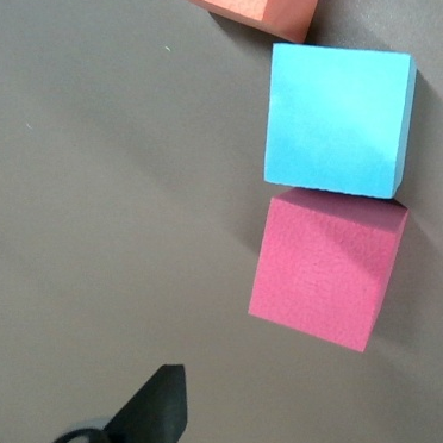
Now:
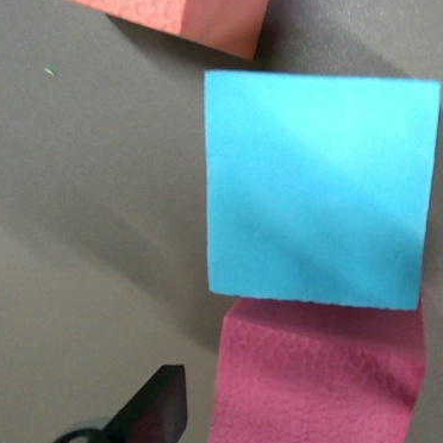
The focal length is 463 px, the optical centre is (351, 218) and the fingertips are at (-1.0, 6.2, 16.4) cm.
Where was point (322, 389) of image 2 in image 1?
[328, 250]
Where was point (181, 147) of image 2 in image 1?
[250, 103]
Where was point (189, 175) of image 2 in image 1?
[254, 123]
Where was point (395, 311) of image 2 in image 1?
[379, 201]
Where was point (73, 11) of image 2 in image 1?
[189, 10]
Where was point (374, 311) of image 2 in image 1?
[365, 200]
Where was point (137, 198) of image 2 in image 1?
[217, 137]
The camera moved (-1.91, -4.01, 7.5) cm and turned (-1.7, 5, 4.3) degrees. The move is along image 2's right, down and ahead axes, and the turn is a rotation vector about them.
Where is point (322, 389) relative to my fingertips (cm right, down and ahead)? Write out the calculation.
In image 1: (328, 250)
Lens distortion: small
With the camera's turn undone = (328, 250) rotated by (1.7, -5, -4.3) degrees = (289, 240)
Parallax in y = 240 - 389 = -149 px
Pixels from centre = 240 - 218 = 22 px
Depth = (focal length · move down - pixels from centre · move ahead) / parallax = (463 · (-4.01) - 22 · 7.5) / (-149) = (-1856.63 - 165) / (-149) = -2021.63 / (-149) = 13.6 cm
Right of the camera = (x - centre x) · depth / focal length = (322 - 351) · 13.6 / 463 = -0.9 cm
Down from the camera = (y - centre y) · depth / focal length = (389 - 218) · 13.6 / 463 = 5.0 cm
Offset = (right, down, depth) - fingertips = (-0.9, 5.0, 13.6) - (-1.0, 6.2, 16.4) = (0.1, -1.2, -2.8) cm
Between the fingers? maybe
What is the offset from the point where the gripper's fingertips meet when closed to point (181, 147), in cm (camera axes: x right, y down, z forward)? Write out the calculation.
In image 1: (250, 103)
Lens distortion: small
With the camera's turn undone = (250, 103) rotated by (1.7, -5, -4.3) degrees = (197, 95)
Parallax in y = 95 - 147 = -52 px
Pixels from centre = 95 - 218 = -123 px
Depth = (focal length · move down - pixels from centre · move ahead) / parallax = (463 · (-4.01) - (-123) · 7.5) / (-52) = (-1856.63 - (-922.5)) / (-52) = -934.13 / (-52) = 18.0 cm
Right of the camera = (x - centre x) · depth / focal length = (181 - 351) · 18.0 / 463 = -6.6 cm
Down from the camera = (y - centre y) · depth / focal length = (147 - 218) · 18.0 / 463 = -2.8 cm
Offset = (right, down, depth) - fingertips = (-6.6, -2.8, 18.0) - (-1.0, 6.2, 16.4) = (-5.6, -9.0, 1.6) cm
Between the fingers? no
